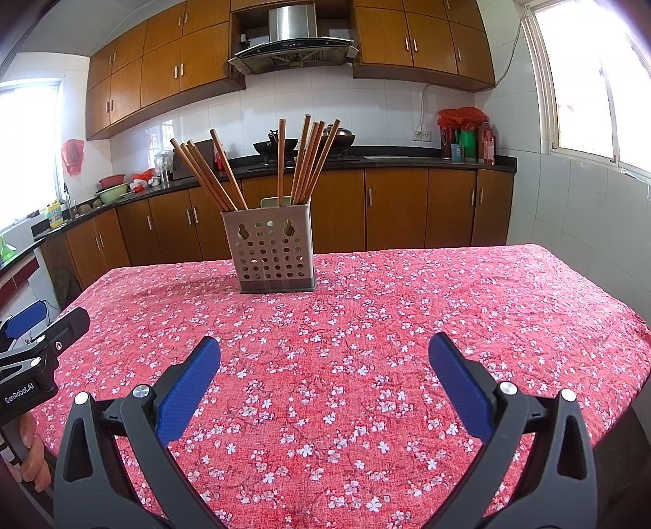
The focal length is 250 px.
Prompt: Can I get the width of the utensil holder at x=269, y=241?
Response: 12.8 centimetres

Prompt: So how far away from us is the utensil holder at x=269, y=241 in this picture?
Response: 36.7 centimetres

